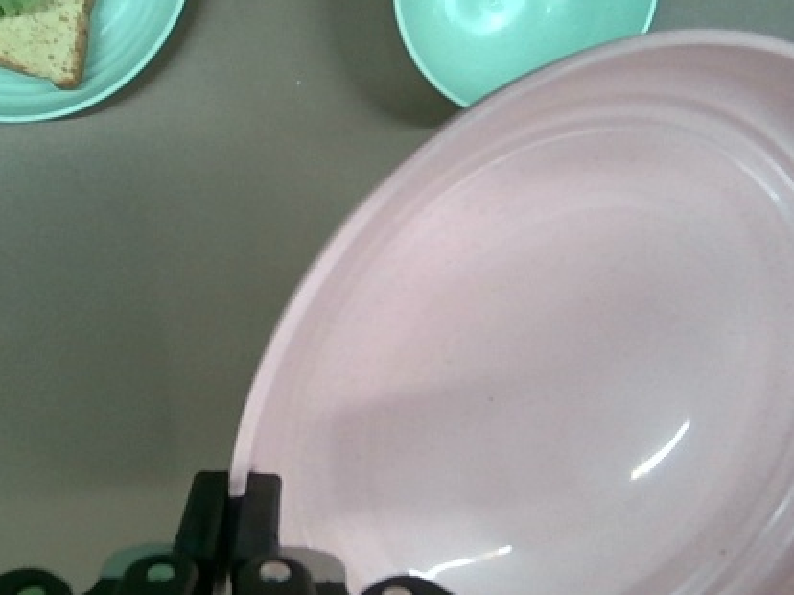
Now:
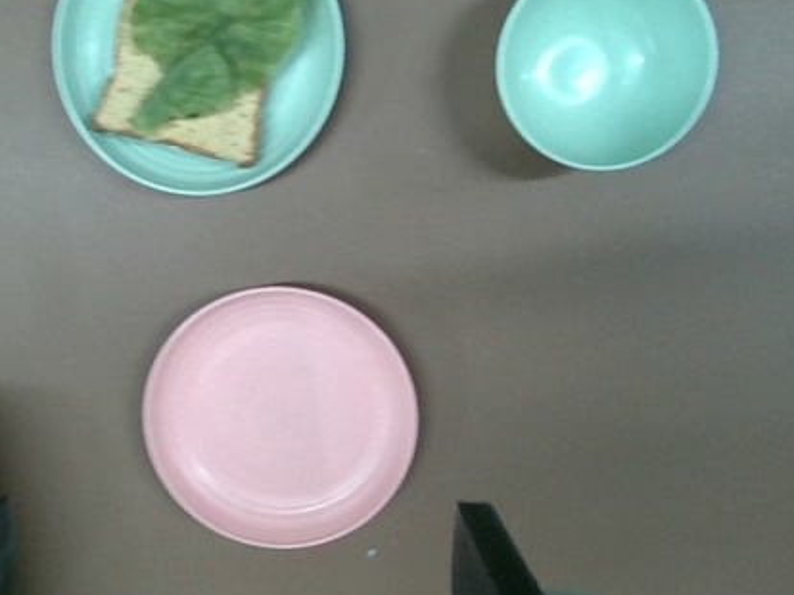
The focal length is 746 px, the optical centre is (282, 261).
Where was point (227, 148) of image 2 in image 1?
[41, 62]
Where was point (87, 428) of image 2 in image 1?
out of view
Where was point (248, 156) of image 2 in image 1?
[68, 74]
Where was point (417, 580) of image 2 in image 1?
hidden
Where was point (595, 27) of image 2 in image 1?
out of view
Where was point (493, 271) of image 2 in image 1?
hidden
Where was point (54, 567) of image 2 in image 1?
out of view
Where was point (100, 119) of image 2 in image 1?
out of view
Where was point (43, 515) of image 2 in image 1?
out of view
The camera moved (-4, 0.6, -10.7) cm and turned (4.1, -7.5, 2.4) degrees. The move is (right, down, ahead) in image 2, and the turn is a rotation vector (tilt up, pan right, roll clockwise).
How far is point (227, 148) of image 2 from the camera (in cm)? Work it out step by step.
Match in image 1: (41, 62)
Lens distortion: small
Corrected for the turn = (41, 62) rotated by (-4.1, 7.5, -2.4) degrees = (141, 132)
Disparity in x = 141 - 227 = -86 px
Pixels from centre = 141 - 282 = -141 px
Depth = (focal length × move right - pixels from centre × move ahead) / disparity = (746 × (-4) - (-141) × (-10.7)) / (-86) = (-2984 - 1508.7) / (-86) = -4492.7 / (-86) = 52.2 cm
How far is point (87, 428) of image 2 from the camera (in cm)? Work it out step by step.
Match in image 1: out of view, so can't triangulate
Depth by eye ≈ 57.7 cm
